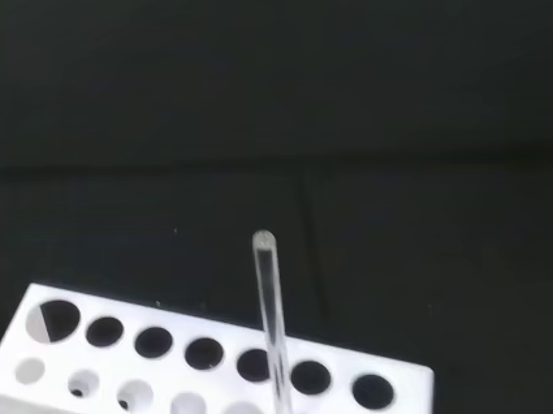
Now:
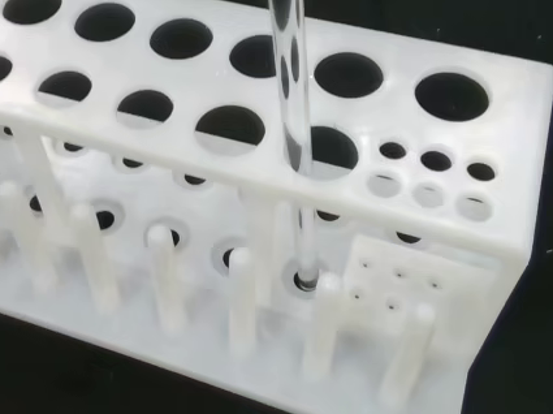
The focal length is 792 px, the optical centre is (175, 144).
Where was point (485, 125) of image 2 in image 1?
[394, 413]
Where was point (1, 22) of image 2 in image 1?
[87, 346]
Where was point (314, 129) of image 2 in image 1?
out of view
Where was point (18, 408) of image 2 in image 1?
out of view
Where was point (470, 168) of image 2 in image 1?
out of view
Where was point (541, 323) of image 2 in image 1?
out of view
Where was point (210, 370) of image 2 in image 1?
out of view
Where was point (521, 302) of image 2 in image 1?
out of view
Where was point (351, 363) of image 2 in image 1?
out of view
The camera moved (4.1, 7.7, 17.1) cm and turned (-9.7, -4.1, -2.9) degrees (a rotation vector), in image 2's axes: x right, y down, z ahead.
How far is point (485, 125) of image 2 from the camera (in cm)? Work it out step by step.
Same point in image 1: (394, 413)
Lens distortion: small
With the camera's turn undone = (394, 413) rotated by (9.7, 4.1, 2.9) degrees = (435, 286)
Shift in y = 286 - 125 = 161 px
Pixels from centre = 286 - 144 = 142 px
Depth = (focal length × move down - pixels from centre × move ahead) / shift = (792 × 7.7 - 142 × 17.1) / 161 = (6098.4 - 2428.2) / 161 = 3670.2 / 161 = 22.8 cm
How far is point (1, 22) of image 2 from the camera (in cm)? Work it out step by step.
Same point in image 1: (87, 346)
Lens distortion: small
With the camera's turn undone = (87, 346) rotated by (9.7, 4.1, 2.9) degrees = (139, 204)
Shift in y = 204 - 22 = 182 px
Pixels from centre = 204 - 144 = 60 px
Depth = (focal length × move down - pixels from centre × move ahead) / shift = (792 × 7.7 - 60 × 17.1) / 182 = (6098.4 - 1026) / 182 = 5072.4 / 182 = 27.9 cm
